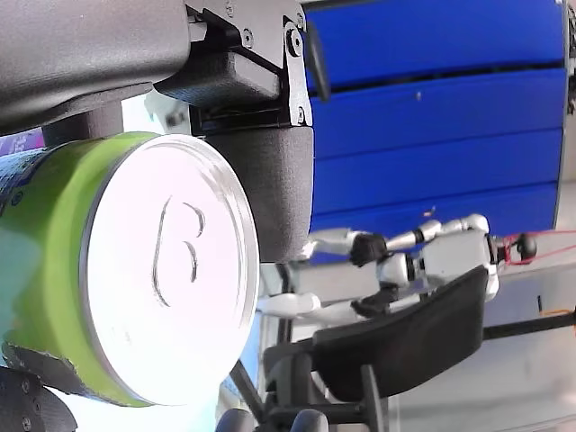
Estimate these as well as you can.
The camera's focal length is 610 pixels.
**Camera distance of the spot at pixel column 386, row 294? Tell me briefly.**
Measured from the camera, the spot at pixel column 386, row 294 is 2278 millimetres away.

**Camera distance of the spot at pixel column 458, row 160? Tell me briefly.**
Measured from the camera, the spot at pixel column 458, row 160 is 3093 millimetres away.

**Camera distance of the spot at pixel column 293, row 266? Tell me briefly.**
Measured from the camera, the spot at pixel column 293, row 266 is 3808 millimetres away.

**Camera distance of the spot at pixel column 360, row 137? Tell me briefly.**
Measured from the camera, the spot at pixel column 360, row 137 is 3034 millimetres away.

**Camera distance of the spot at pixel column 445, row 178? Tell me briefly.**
Measured from the camera, the spot at pixel column 445, row 178 is 3214 millimetres away.

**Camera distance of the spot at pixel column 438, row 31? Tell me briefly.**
Measured from the camera, the spot at pixel column 438, row 31 is 2448 millimetres away.

